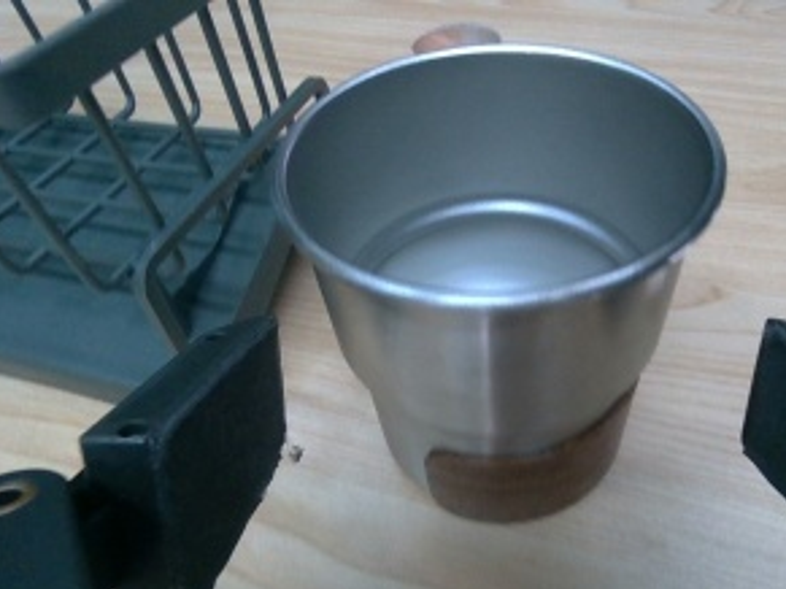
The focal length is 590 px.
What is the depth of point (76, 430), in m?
0.170
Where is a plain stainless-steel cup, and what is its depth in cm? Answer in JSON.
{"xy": [501, 174], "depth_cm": 14.3}
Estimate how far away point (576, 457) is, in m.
0.125
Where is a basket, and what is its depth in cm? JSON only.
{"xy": [33, 263], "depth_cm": 16.4}
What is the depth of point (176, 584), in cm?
6.4
